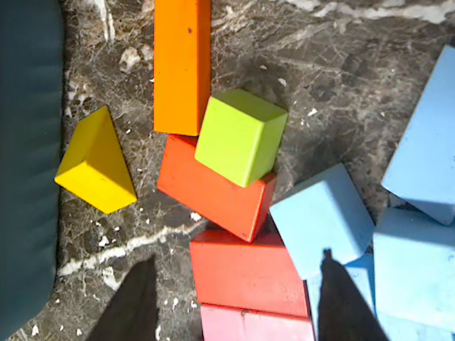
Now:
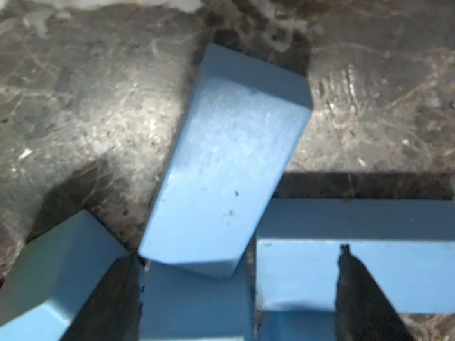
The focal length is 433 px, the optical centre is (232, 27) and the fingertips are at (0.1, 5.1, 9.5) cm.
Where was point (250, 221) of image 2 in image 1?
out of view
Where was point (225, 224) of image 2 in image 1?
[450, 168]
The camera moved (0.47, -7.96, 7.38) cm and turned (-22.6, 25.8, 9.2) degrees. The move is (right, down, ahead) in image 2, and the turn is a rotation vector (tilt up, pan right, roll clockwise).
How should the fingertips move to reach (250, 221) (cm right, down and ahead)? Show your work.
In image 1: out of view, so can't triangulate
Depth ~ 11.8 cm
Right of the camera ~ 0.5 cm
Down from the camera ~ 4.9 cm
Offset = (right, down, depth) - fingertips = (0.5, 4.9, 11.8) - (0.1, 5.1, 9.5) = (0.4, -0.2, 2.3) cm
Is that point where the fingertips would close? no
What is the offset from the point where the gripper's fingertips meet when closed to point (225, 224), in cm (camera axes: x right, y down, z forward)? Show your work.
In image 1: (450, 168)
Lens distortion: small
With the camera's turn undone = (450, 168) rotated by (22.6, -25.8, -9.2) degrees = (238, -32)
Parallax in y = -32 - 224 = -256 px
Pixels from centre = -32 - 27 = -59 px
Depth = (focal length * move down - pixels from centre * move ahead) / parallax = (433 * (-7.96) - (-59) * 7.38) / (-256) = (-3446.68 - (-435.42)) / (-256) = -3011.26 / (-256) = 11.8 cm
Right of the camera ~ -0.2 cm
Down from the camera ~ 5.0 cm
Offset = (right, down, depth) - fingertips = (-0.2, 5.0, 11.8) - (0.1, 5.1, 9.5) = (-0.3, -0.1, 2.3) cm
Is that point where the fingertips would close? no
